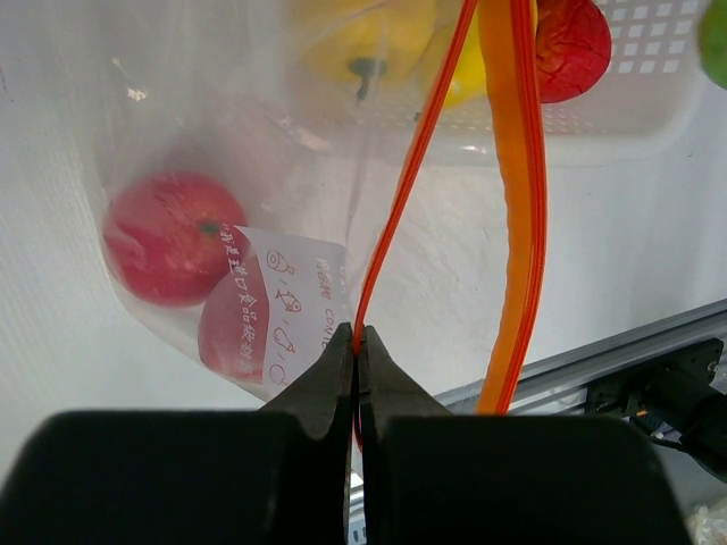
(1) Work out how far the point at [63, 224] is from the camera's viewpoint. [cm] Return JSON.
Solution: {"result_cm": 27.2}
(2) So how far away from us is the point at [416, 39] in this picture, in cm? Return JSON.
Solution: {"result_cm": 22.9}
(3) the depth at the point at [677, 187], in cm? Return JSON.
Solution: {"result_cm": 43.0}
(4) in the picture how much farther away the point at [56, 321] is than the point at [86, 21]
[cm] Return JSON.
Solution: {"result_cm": 5.5}
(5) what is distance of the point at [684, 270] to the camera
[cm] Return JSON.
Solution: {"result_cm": 48.3}
